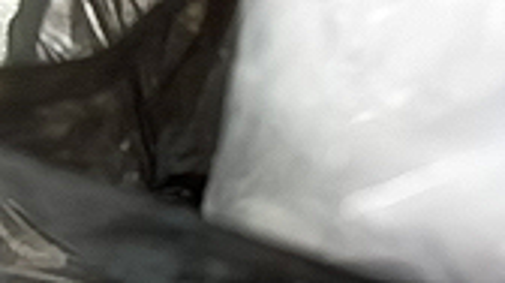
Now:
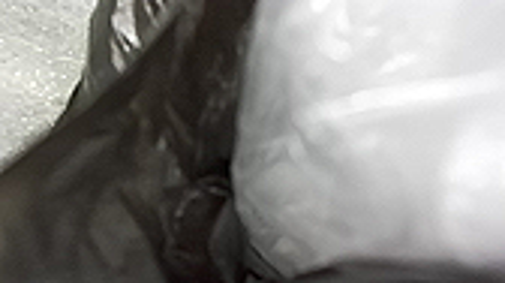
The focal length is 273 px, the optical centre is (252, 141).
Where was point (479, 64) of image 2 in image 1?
out of view
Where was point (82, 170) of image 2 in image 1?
on the gripper
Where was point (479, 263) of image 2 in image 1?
out of view
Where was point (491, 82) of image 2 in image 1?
out of view
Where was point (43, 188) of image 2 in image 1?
on the gripper
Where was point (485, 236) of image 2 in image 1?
out of view
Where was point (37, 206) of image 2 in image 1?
on the gripper
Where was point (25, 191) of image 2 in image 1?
on the gripper
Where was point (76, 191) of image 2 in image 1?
on the gripper
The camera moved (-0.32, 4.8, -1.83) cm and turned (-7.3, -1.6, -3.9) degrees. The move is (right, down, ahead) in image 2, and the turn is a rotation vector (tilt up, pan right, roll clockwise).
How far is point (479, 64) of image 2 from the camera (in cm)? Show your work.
In image 1: out of view, so can't triangulate
Depth by eye ≈ 10.6 cm
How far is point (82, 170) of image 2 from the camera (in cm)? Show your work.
In image 1: it moves with the camera, so can't triangulate
Depth by eye ≈ 7.9 cm
